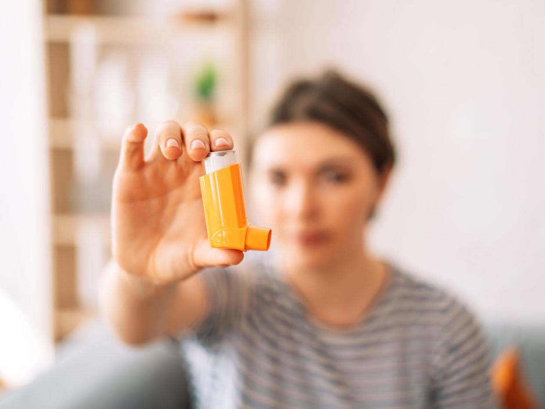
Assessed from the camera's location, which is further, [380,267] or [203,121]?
[203,121]

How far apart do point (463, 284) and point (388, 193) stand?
54cm

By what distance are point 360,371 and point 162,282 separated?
0.54 metres

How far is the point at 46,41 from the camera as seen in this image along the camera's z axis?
6.91 feet

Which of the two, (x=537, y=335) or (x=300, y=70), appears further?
(x=300, y=70)

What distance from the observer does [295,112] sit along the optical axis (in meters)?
1.06

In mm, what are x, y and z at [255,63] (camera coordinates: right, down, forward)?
(-77, -642, 2250)

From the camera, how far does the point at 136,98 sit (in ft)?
7.11

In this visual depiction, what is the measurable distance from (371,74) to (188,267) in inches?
70.6

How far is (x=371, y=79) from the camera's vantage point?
217 cm

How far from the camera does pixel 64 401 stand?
999 millimetres

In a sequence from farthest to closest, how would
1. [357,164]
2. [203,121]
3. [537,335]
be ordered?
[203,121]
[537,335]
[357,164]

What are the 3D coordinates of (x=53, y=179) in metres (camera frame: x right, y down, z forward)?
(-1.00, -0.11, 2.24)

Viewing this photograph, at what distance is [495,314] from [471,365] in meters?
1.18

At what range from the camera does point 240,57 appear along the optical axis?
2021 mm

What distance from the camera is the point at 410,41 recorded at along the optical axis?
83.3 inches

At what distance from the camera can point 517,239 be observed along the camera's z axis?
6.93 ft

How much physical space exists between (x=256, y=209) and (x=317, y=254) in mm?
304

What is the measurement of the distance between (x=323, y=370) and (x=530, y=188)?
1.51 meters

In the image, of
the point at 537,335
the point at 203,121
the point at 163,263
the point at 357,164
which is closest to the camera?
the point at 163,263

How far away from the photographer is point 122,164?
0.57 metres

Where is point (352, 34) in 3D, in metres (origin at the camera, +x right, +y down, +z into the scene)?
(0.35, -0.75, 2.17)

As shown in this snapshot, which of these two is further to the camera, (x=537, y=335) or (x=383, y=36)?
(x=383, y=36)
